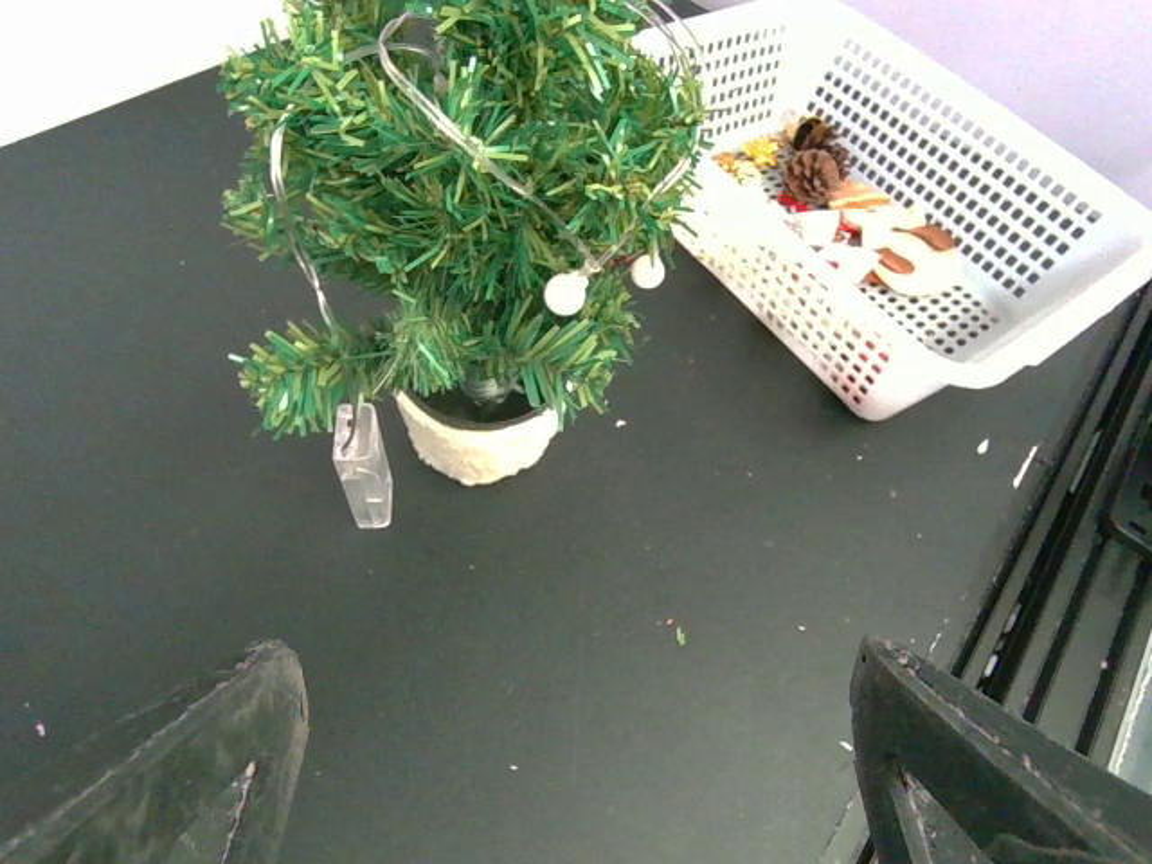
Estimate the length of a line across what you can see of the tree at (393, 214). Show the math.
Physical span ≈ 16.9 cm
Endpoints: (225, 219), (679, 207)
Span in pixels = √((679 - 225)² + (219 - 207)²) = 454 px
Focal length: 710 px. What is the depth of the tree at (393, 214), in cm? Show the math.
Distance = focal length × physical span / span in pixels = 710 × 16.9 / 454 = 26.4 cm
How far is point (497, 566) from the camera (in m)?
0.391
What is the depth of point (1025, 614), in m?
0.422
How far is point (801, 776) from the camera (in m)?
0.353
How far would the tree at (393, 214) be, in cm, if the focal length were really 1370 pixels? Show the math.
Distance = focal length × physical span / span in pixels = 1370 × 16.9 / 454 = 51.0 cm
